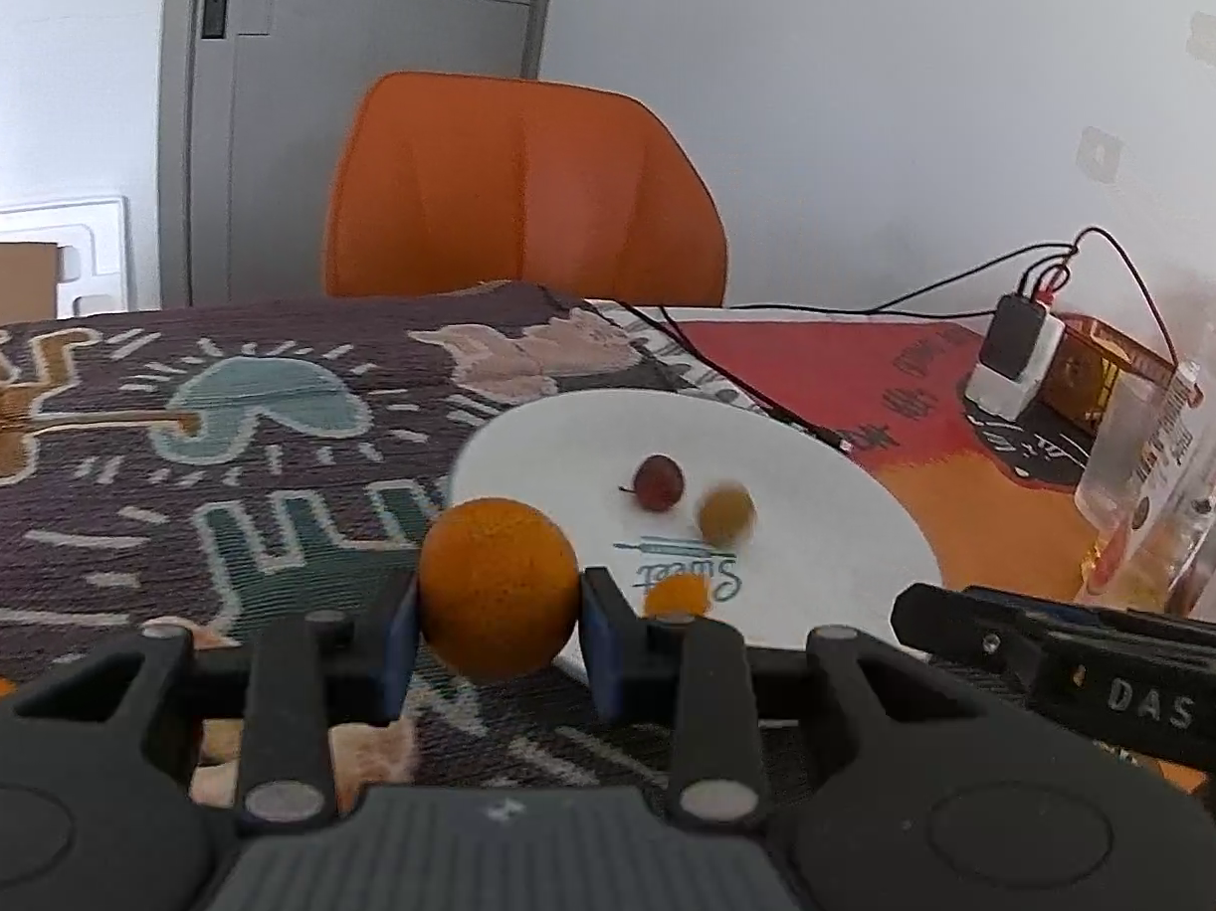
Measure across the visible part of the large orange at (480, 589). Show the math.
Actual span ≈ 3.0 cm
Endpoints: (419, 589), (578, 589)
Apparent span = 578 − 419 = 159 px
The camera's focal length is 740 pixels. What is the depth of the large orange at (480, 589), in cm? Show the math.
Distance from the camera = focal length × actual span / apparent span = 740 × 3.0 / 159 = 14.0 cm
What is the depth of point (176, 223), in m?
1.490
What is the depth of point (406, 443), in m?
0.362
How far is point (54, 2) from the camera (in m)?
1.145
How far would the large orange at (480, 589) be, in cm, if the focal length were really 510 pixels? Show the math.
Distance from the camera = focal length × actual span / apparent span = 510 × 3.0 / 159 = 9.6 cm
